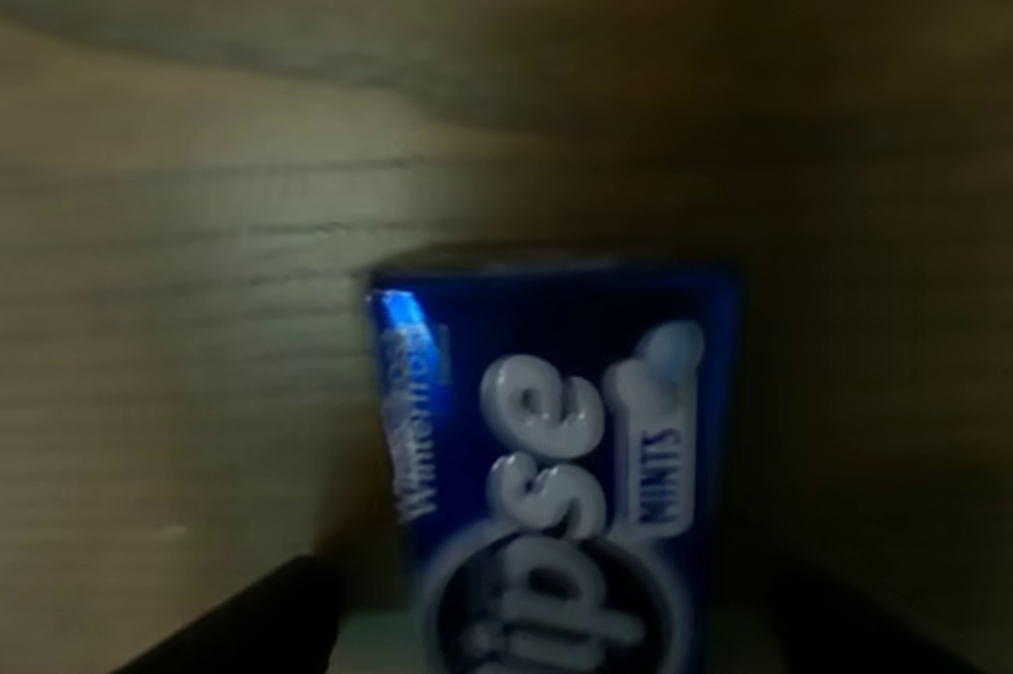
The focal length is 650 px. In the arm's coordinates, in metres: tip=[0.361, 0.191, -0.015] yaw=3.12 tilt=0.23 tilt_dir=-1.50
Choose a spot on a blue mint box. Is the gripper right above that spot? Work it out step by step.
Blue mint box: at (558, 494)
Where the gripper would land: (565, 562)
Gap right in the picture ≈ -0.001 m
Gap up in the picture ≈ 0.025 m
Picture right, in the arm's axes = (cos(yaw), sin(yaw)) = (cos(3.12), sin(3.12)) = (-1.000, 0.022)
Picture up, in the arm's axes = (-sin(yaw), cos(yaw)) = (-0.022, -1.000)
Move = gap right × picture right + gap up × picture up = -0.001 × (-1.000, 0.022) + 0.025 × (-0.022, -1.000) = (0.000, -0.025) m
Goal = tip + move = (0.361, 0.191) + (0.000, -0.025) = (0.361, 0.166) m
Length of the move = √(0.000² + (-0.025)²) = 0.025 m
Lined up (within 0.02 m)? 0.025 ≥ 0.02, so no
